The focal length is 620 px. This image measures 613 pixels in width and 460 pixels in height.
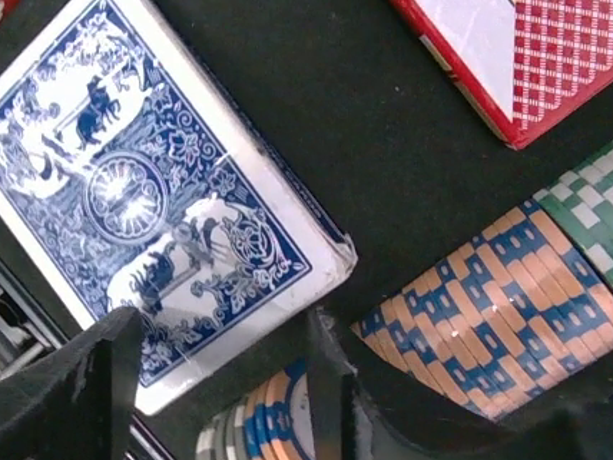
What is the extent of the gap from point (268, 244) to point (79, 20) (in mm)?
68

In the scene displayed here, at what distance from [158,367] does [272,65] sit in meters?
0.078

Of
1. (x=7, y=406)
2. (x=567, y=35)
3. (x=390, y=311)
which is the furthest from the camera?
(x=390, y=311)

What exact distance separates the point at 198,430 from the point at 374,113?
98mm

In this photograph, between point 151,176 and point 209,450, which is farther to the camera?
point 209,450

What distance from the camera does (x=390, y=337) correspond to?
0.149m

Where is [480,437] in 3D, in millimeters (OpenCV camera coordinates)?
(20, 24, 73)

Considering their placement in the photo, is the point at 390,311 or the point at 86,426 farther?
the point at 390,311

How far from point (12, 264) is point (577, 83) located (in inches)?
5.77

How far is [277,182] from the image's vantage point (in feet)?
0.455

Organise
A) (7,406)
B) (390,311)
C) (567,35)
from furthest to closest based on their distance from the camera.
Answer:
(390,311), (567,35), (7,406)

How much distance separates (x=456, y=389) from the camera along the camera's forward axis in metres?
0.143

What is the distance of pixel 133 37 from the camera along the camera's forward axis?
5.51 inches

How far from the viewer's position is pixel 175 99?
0.459ft

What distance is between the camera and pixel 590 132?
0.143m

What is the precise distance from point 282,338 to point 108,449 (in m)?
0.057

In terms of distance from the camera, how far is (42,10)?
0.486 feet

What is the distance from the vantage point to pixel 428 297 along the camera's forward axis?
0.147 metres

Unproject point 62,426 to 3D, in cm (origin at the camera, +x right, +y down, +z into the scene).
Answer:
(-3.6, 2.9, 8.7)

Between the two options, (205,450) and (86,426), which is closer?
(86,426)

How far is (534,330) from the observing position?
0.451 ft

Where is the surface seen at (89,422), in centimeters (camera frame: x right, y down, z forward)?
(-3.7, 3.2, 10.1)

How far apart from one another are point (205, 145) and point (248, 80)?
0.065 feet
